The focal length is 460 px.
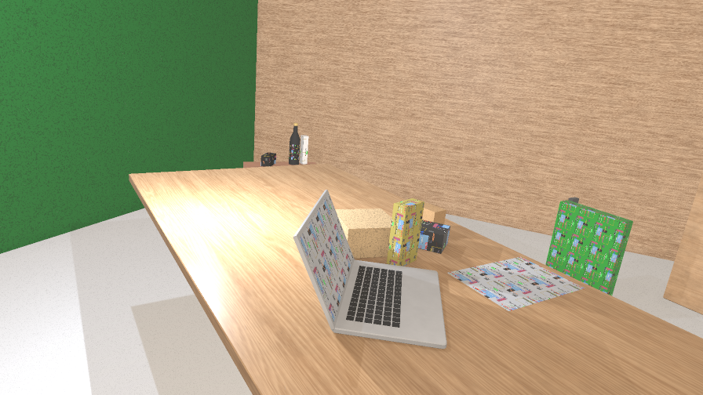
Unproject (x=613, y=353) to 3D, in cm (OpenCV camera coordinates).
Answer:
(53.1, 31.8, 93.0)

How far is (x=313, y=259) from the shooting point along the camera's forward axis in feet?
2.992

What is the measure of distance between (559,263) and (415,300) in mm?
1812

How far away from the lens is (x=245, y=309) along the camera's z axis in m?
0.965

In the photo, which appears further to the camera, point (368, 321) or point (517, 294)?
point (517, 294)

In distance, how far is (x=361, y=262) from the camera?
3.973 feet

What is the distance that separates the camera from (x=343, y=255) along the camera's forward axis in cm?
113.0

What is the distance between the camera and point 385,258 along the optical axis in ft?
4.209

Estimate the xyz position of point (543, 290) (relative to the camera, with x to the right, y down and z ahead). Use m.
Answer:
(0.493, 0.239, 1.177)

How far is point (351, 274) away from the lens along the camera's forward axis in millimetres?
1140

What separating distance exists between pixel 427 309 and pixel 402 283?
0.122m

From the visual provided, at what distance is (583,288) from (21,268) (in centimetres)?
260.8

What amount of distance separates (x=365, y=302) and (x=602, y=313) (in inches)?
22.63

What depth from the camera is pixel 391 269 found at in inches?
46.59

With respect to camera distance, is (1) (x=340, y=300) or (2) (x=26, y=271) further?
(2) (x=26, y=271)

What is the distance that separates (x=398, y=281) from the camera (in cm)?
112.3

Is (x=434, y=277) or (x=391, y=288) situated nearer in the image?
(x=391, y=288)
